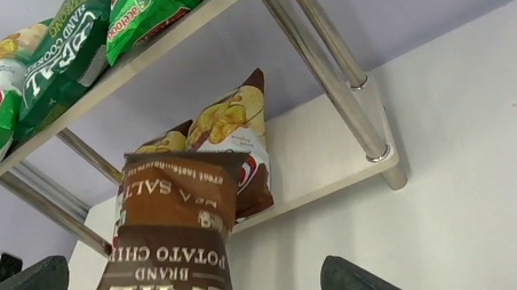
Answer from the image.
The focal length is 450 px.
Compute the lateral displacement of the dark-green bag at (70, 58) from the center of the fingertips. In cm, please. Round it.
13 cm to the left
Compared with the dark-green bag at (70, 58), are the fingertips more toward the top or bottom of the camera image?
bottom
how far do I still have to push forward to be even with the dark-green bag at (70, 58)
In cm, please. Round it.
35 cm
